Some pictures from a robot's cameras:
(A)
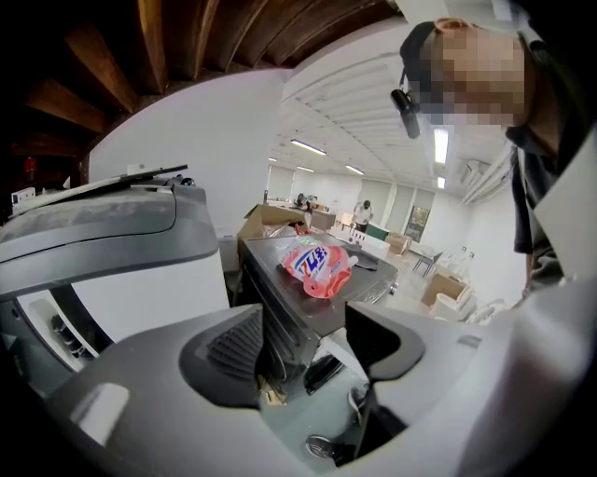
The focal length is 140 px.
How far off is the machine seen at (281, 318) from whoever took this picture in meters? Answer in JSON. {"value_m": 0.36}
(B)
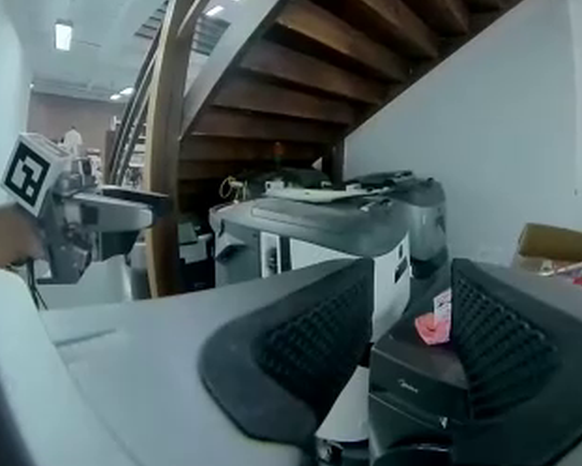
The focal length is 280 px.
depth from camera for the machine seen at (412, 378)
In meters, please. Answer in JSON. {"value_m": 0.57}
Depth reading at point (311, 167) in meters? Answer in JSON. {"value_m": 2.50}
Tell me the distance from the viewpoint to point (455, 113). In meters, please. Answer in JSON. {"value_m": 1.50}
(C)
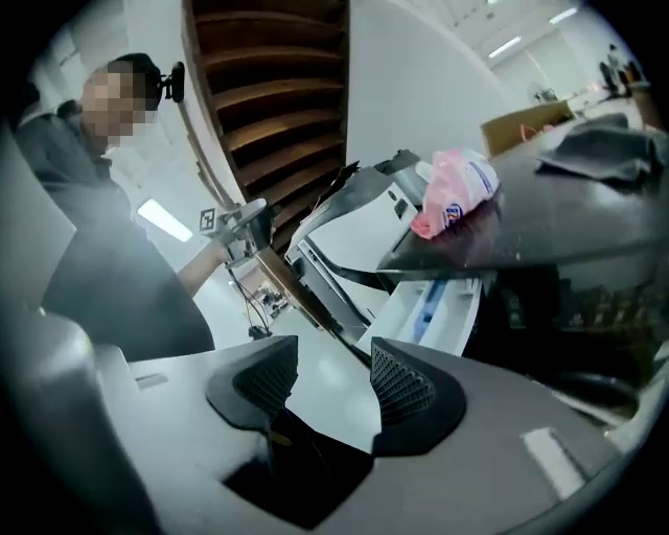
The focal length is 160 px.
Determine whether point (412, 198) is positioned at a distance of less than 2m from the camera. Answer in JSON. {"value": true}
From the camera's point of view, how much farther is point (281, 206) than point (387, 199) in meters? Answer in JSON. {"value_m": 0.97}
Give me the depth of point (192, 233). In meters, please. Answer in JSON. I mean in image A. {"value_m": 0.21}
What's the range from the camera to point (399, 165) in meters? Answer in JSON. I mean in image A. {"value_m": 3.52}
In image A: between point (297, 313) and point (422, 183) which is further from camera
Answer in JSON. {"value": "point (422, 183)"}
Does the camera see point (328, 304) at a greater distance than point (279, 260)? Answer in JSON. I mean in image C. {"value": false}
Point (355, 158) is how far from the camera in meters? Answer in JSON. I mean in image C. {"value_m": 1.57}
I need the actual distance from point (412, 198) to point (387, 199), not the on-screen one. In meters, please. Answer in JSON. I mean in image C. {"value_m": 0.54}
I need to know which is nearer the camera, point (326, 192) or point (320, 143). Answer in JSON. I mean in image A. {"value": "point (320, 143)"}
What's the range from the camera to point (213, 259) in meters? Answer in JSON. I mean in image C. {"value_m": 0.33}
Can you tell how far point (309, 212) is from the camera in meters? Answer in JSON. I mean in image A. {"value_m": 5.44}
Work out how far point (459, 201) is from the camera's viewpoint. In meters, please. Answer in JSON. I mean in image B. {"value_m": 1.67}
